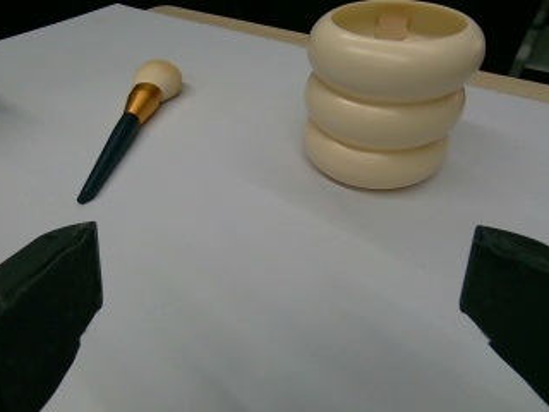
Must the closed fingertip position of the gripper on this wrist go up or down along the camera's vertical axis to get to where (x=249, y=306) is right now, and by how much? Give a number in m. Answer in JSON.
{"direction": "down", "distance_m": 0.046}

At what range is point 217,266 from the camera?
0.213 meters

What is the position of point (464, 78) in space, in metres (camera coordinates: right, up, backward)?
(0.104, 0.071, -0.214)

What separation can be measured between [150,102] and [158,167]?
83 mm

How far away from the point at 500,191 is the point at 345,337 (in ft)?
0.518

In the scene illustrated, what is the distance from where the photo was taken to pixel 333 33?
22.0 cm

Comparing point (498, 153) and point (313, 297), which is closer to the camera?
point (313, 297)

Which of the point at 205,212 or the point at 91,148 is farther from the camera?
the point at 91,148

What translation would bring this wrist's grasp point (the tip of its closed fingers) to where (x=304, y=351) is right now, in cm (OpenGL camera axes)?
(1.5, -6.2, -6.4)

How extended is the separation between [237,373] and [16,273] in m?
0.129

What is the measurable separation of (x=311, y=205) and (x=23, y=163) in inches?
9.25

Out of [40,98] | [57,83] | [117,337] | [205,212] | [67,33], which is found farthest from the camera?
[67,33]

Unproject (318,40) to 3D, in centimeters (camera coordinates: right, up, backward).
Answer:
(2.6, 10.0, -22.8)

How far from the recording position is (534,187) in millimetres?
263

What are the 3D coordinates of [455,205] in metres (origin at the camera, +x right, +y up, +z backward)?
(0.116, 0.001, -0.250)

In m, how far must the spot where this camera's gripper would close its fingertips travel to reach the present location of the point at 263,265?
0.105

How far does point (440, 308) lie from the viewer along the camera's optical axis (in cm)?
19.4

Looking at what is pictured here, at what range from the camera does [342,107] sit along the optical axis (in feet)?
0.755

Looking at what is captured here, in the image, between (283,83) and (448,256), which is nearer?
(448,256)

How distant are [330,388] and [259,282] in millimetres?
64

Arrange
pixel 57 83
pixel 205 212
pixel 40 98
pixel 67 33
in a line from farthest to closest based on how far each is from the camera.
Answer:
pixel 67 33
pixel 57 83
pixel 40 98
pixel 205 212

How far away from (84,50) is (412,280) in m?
0.480

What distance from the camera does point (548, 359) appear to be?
71 mm

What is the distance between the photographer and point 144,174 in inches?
10.90

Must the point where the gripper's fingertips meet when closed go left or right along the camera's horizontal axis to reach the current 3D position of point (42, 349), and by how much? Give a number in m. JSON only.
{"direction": "left", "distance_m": 0.040}

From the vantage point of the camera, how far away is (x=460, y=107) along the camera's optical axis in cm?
23.5

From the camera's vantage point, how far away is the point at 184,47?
466 millimetres
